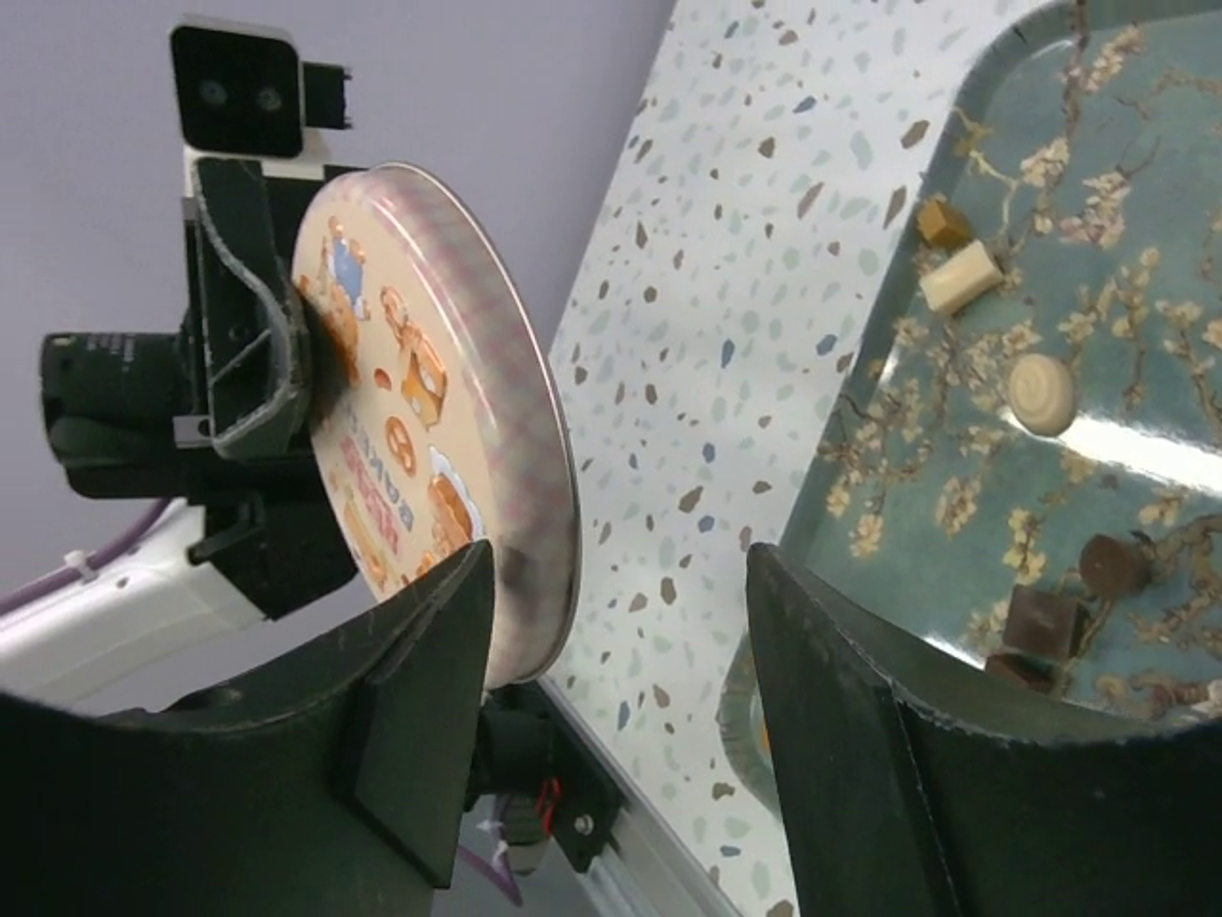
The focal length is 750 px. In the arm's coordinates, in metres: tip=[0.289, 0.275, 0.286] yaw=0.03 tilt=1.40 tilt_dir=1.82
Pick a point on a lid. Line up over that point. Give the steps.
Lid: at (434, 428)
Where the gripper would land: (1144, 679)
Offset right in the image ≈ -0.023 m
Offset up in the image ≈ 0.029 m
Image right, in the arm's axes = (cos(yaw), sin(yaw)) = (cos(0.03), sin(0.03)) = (1.000, 0.030)
Image up, in the arm's axes = (-sin(yaw), cos(yaw)) = (-0.030, 1.000)
Move = offset right × image right + offset up × image up = -0.023 × (1.000, 0.030) + 0.029 × (-0.030, 1.000) = (-0.024, 0.028) m
Goal = tip + move = (0.289, 0.275) + (-0.024, 0.028) = (0.265, 0.303) m
Distance to move = √((-0.024)² + 0.028²) = 0.037 m
Lined up before moving (within 0.02 m)? 0.037 ≥ 0.02, so no
